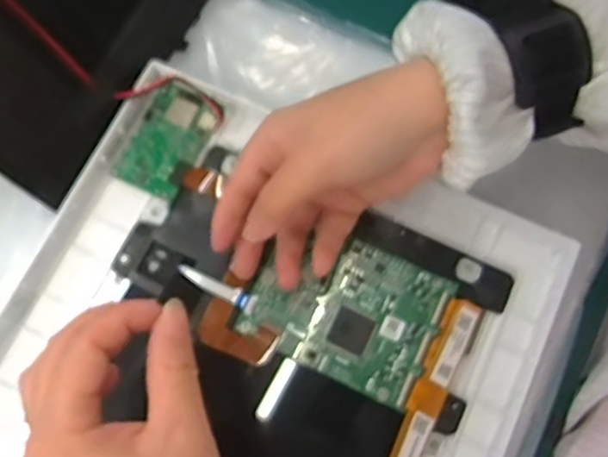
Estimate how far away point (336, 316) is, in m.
0.32
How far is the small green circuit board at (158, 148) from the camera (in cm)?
35.0
